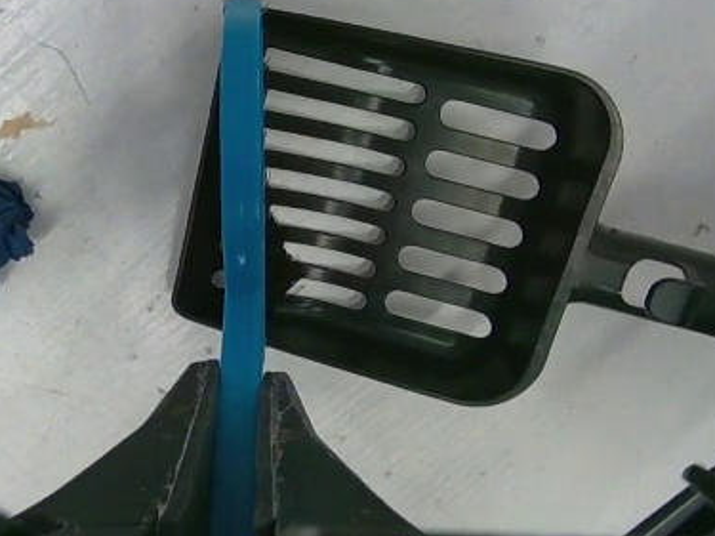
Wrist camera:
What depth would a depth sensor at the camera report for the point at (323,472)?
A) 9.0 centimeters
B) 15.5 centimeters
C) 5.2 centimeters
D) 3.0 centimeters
A
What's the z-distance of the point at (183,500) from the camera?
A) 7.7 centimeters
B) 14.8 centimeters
A
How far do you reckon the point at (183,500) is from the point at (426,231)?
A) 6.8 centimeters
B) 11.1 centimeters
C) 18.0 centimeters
C
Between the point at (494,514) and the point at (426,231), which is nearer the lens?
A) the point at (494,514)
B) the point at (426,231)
B
